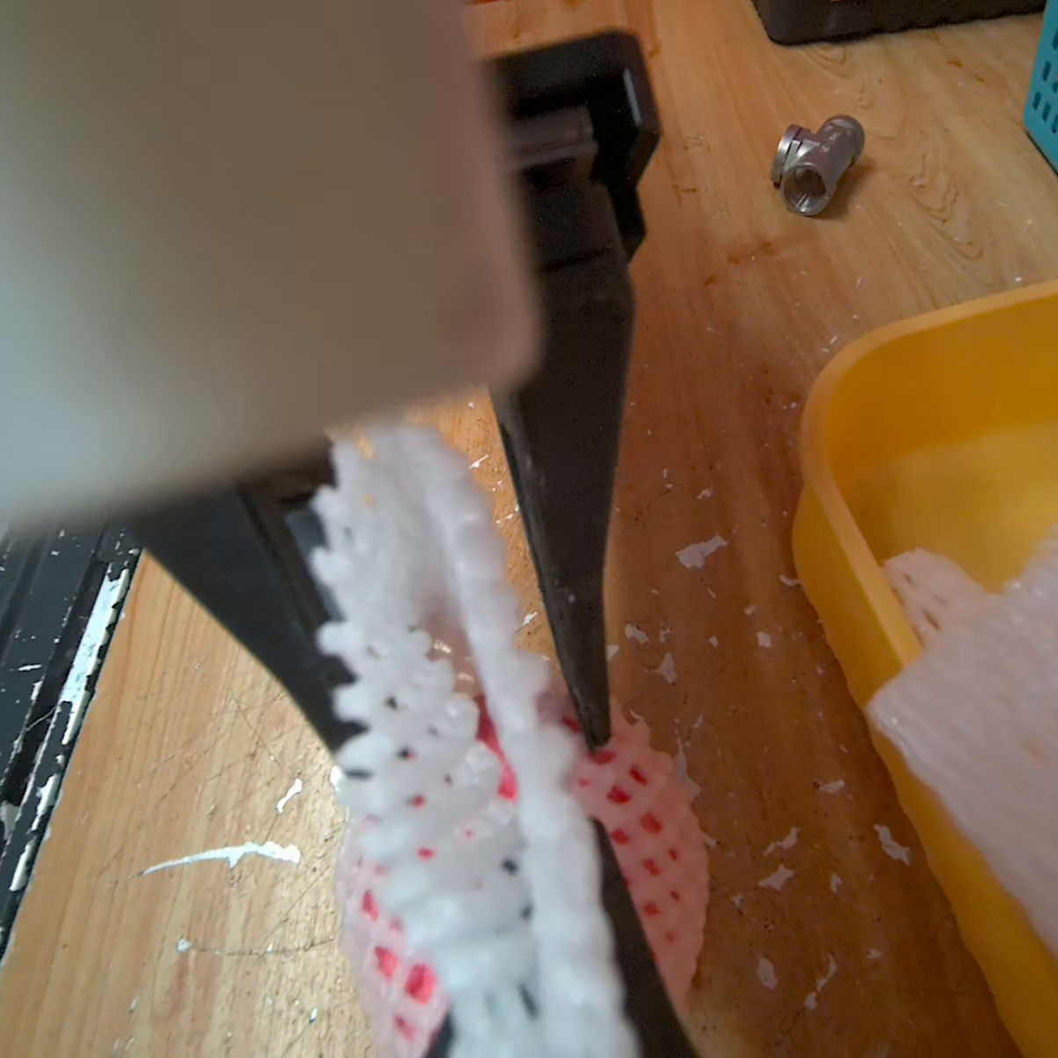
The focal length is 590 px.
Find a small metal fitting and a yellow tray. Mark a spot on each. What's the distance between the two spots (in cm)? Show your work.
Small metal fitting: at (815, 156), depth ~ 29.1 cm
Yellow tray: at (968, 420), depth ~ 21.7 cm
Offset across the image ~ 13.4 cm
Depth offset = 29.1 - 21.7 = 7.4 cm
Total distance = sqrt(offset across the image**2 + depth offset**2) = sqrt(13.4**2 + 7.4**2) = 15.3 cm
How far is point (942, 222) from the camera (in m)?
0.277
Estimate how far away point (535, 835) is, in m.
0.071
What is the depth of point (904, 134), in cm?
30.8
